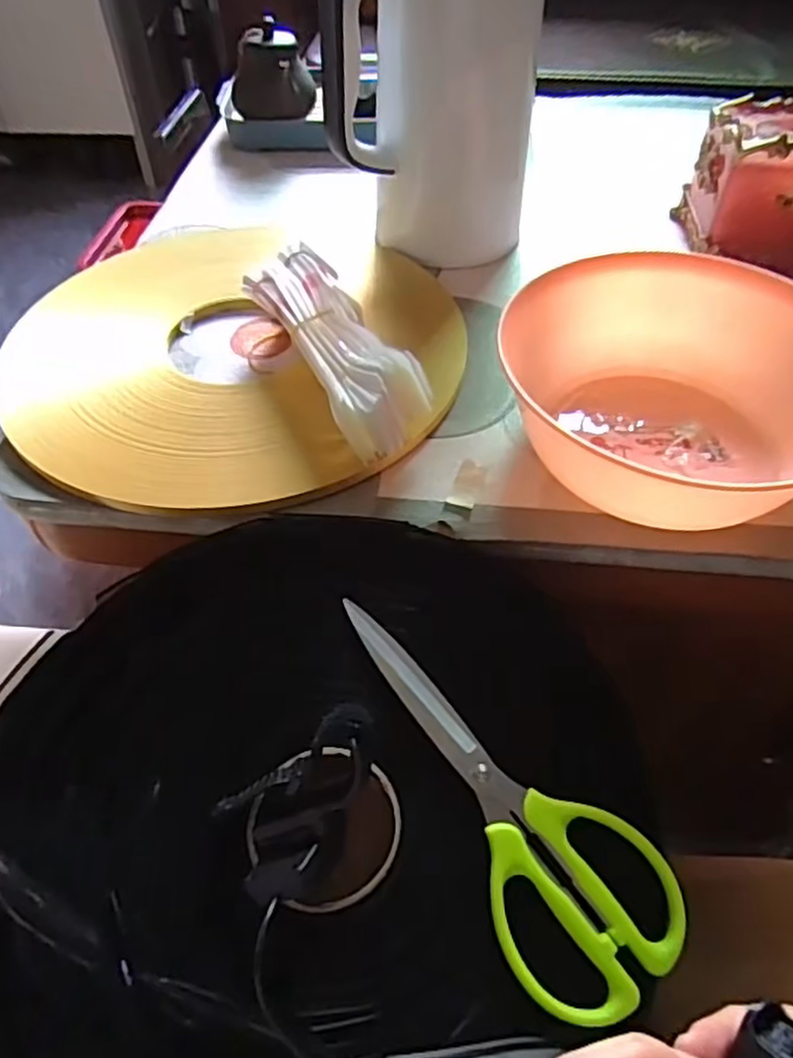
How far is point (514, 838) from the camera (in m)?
0.379
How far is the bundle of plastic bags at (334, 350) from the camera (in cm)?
53.8
